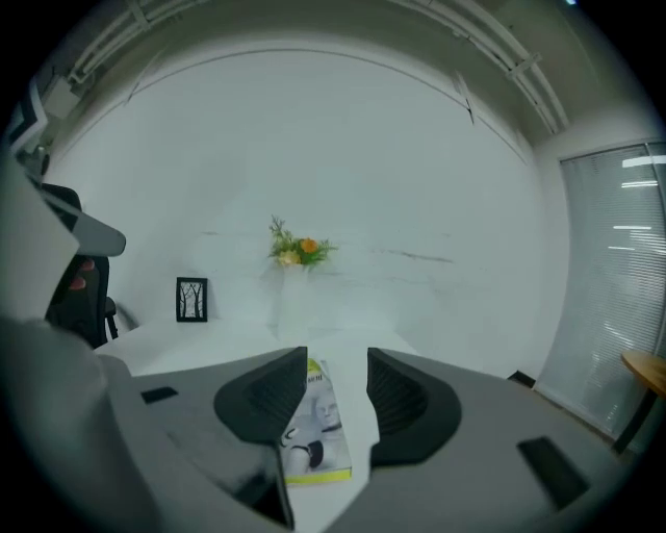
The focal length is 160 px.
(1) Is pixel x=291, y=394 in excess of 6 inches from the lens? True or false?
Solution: false
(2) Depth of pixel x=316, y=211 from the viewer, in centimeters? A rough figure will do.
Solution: 52 centimeters
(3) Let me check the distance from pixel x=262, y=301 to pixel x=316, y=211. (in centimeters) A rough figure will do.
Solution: 36 centimeters
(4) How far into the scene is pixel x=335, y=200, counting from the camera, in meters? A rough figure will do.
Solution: 0.53 meters
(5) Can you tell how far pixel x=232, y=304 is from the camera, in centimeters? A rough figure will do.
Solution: 50 centimeters
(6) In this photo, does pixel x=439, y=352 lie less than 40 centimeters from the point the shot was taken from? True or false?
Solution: false
